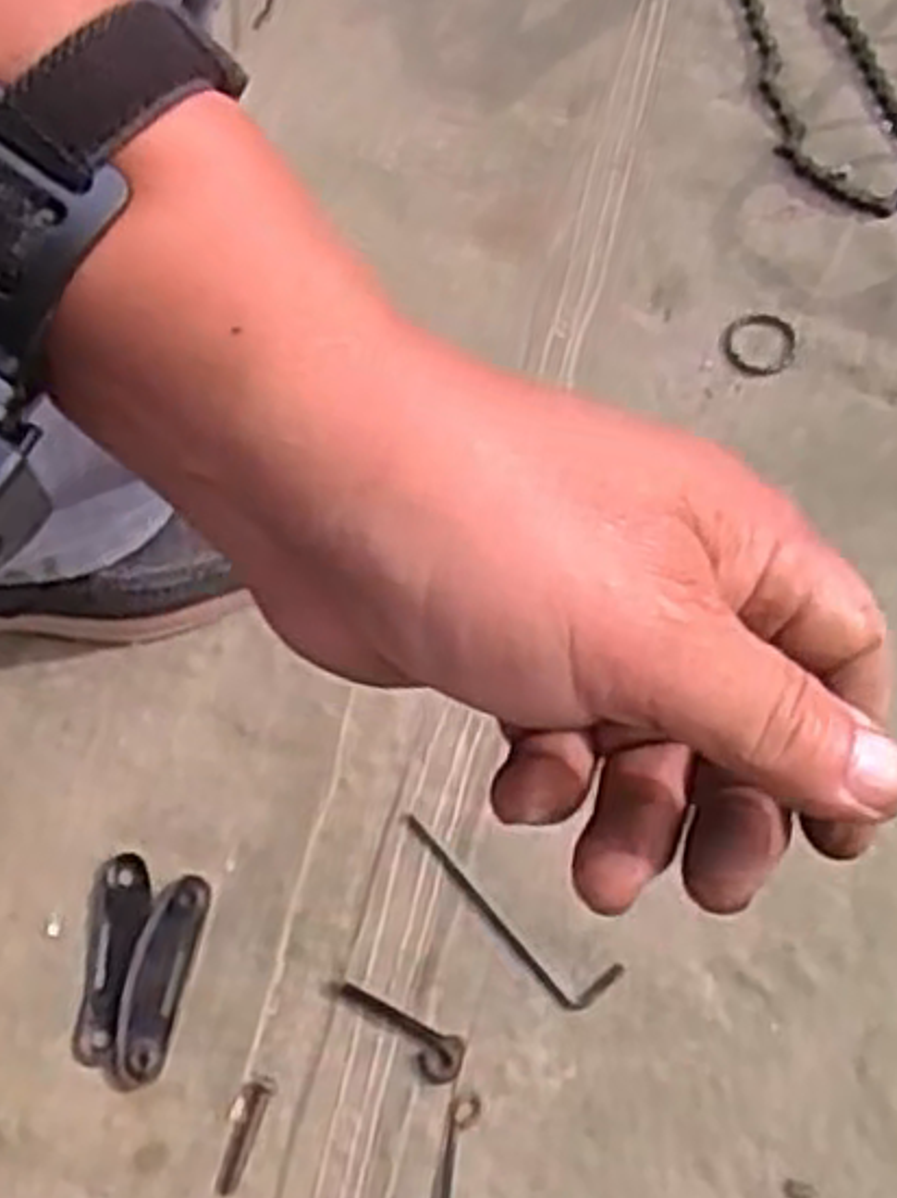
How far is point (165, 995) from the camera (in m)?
0.636
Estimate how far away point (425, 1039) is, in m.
0.621
